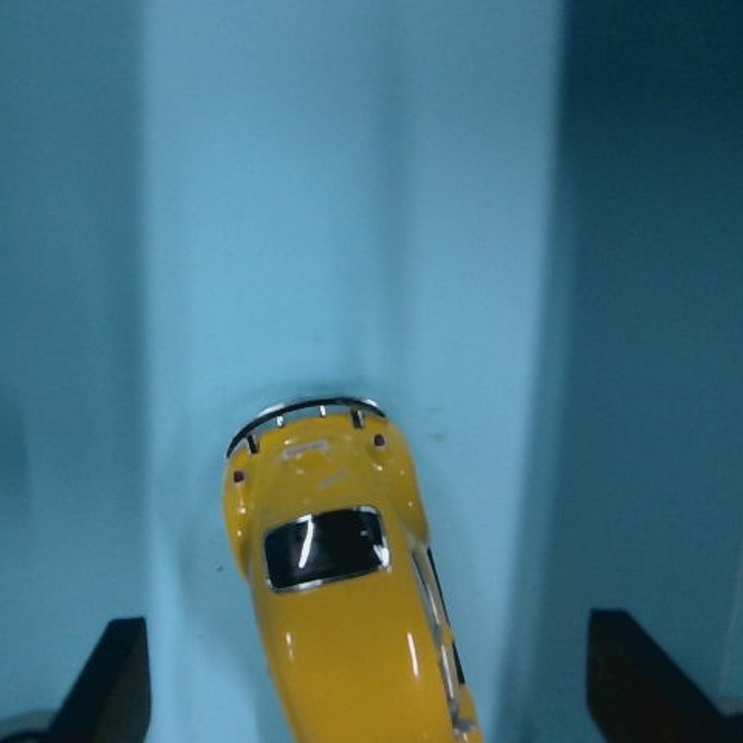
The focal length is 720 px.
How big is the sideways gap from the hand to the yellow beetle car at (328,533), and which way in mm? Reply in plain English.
8 millimetres to the left, approximately.
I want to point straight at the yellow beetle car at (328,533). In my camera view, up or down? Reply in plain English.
Up in the wrist-cam view.
